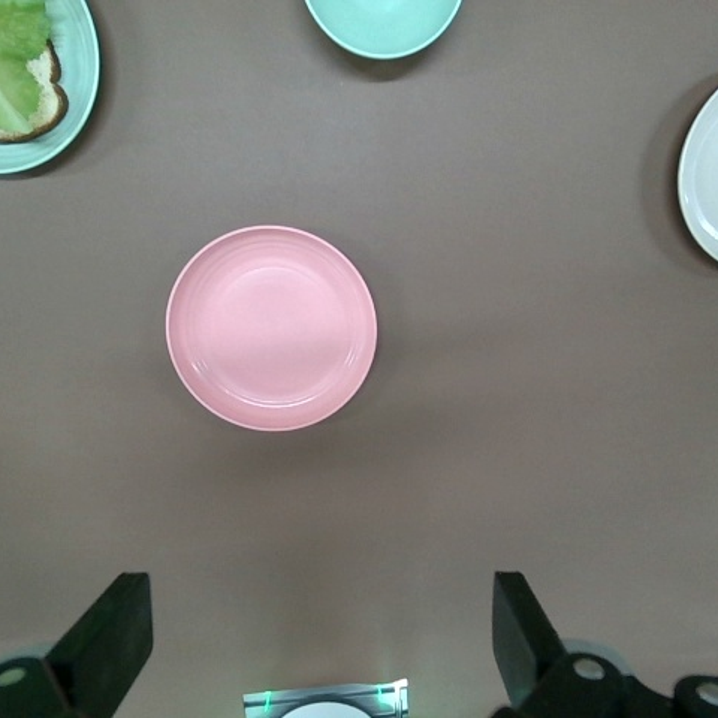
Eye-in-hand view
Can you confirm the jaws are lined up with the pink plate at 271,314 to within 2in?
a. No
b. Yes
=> a
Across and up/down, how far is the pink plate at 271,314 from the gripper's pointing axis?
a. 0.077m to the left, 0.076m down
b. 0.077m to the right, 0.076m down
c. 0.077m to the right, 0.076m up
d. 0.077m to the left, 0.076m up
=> d
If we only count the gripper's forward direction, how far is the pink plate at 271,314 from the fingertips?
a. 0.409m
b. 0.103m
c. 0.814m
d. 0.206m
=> a
